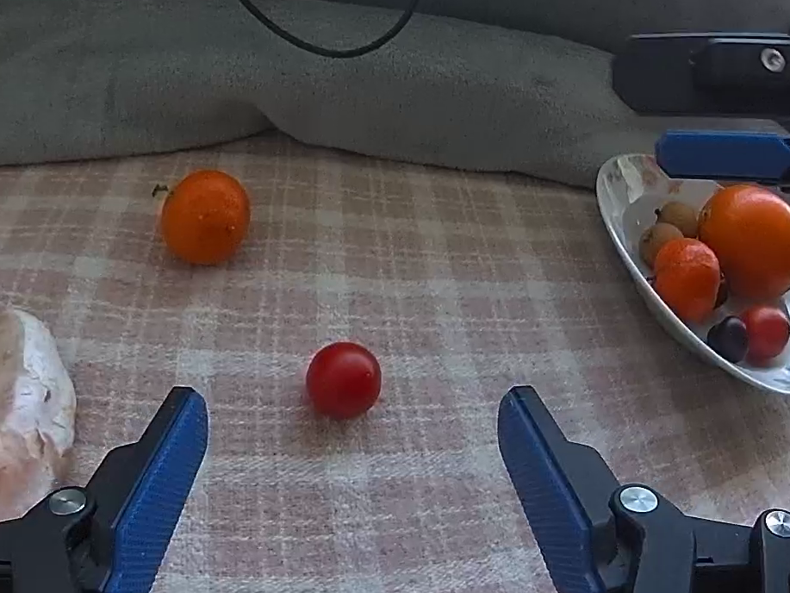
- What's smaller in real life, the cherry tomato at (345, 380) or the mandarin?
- the cherry tomato
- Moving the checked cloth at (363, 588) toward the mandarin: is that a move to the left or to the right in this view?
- left
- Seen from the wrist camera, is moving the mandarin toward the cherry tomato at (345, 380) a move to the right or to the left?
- right
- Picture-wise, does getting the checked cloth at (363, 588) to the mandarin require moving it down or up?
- up
